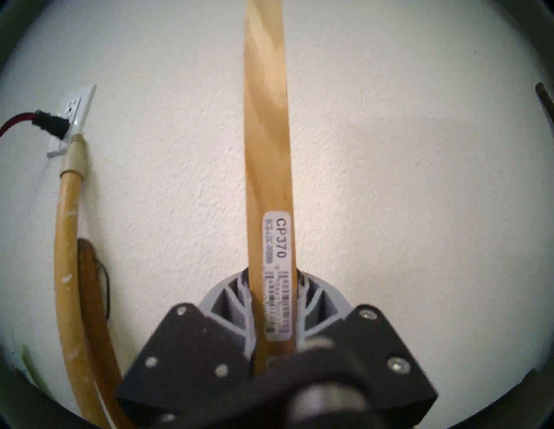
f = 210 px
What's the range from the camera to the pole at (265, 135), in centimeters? 8.4
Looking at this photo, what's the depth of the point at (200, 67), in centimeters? 26.0
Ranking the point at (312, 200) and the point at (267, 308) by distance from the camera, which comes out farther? point at (312, 200)
